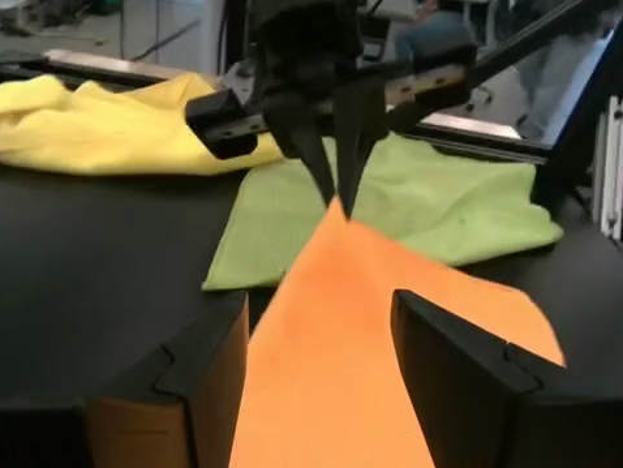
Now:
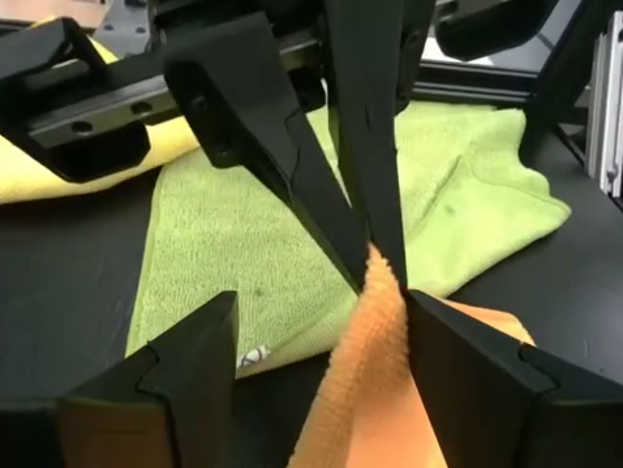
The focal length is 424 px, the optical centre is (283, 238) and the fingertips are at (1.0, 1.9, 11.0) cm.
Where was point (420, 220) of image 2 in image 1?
[436, 223]
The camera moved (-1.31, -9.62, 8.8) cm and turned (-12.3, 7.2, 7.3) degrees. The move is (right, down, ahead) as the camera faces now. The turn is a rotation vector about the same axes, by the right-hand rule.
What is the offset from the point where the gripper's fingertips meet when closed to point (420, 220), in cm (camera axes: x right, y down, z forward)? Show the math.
Same point in image 1: (436, 223)
Lens distortion: small
Corrected for the turn = (436, 223) rotated by (12.3, -7.2, -7.3) degrees = (373, 116)
Shift in y = 116 - 220 = -104 px
Pixels from centre = 116 - 238 = -122 px
Depth = (focal length · move down - pixels from centre · move ahead) / shift = (424 · (-9.62) - (-122) · 8.8) / (-104) = (-4078.88 - (-1073.6)) / (-104) = -3005.28 / (-104) = 28.9 cm
Right of the camera = (x - centre x) · depth / focal length = (420 - 283) · 28.9 / 424 = 9.3 cm
Down from the camera = (y - centre y) · depth / focal length = (220 - 238) · 28.9 / 424 = -1.2 cm
From the fingertips = (right, down, depth) - fingertips = (9.3, -1.2, 28.9) - (1.0, 1.9, 11.0) = (8.3, -3.1, 17.9) cm
Between the fingers? no
